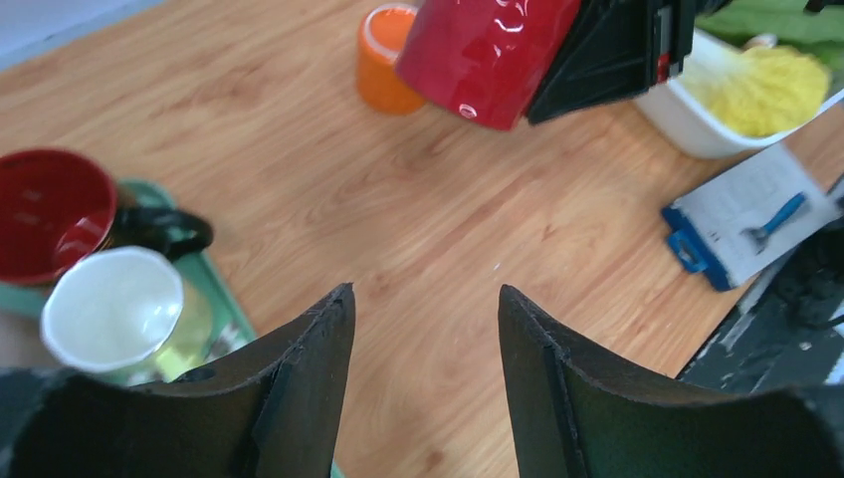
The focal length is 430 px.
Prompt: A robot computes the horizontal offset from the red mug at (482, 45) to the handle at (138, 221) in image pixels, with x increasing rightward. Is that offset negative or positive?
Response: negative

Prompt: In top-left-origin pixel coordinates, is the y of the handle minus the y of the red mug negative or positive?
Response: positive

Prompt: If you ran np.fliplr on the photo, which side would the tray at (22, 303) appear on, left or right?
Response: right

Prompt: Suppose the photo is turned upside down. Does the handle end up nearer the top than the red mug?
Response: yes

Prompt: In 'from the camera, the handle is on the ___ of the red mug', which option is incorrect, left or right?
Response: right

